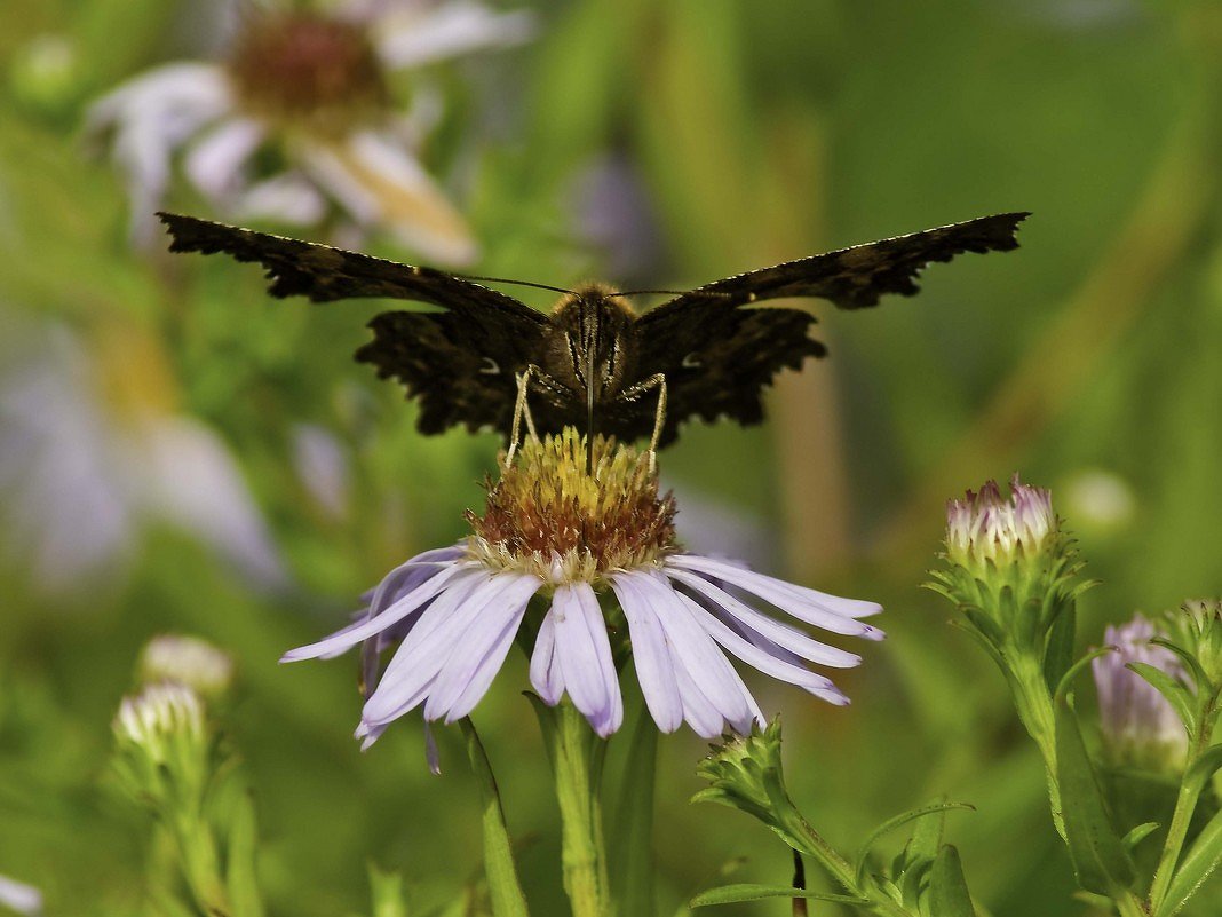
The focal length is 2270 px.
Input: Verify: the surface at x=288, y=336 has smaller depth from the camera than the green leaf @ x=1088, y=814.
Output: no
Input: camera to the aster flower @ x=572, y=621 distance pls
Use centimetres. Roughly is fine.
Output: about 12 centimetres
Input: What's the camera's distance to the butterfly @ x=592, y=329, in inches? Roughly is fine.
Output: about 5 inches
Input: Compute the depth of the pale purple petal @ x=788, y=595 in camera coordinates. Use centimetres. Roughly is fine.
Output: about 12 centimetres
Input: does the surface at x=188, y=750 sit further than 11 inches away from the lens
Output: no
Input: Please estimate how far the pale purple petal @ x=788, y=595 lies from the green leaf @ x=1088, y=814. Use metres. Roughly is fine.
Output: about 0.02 metres
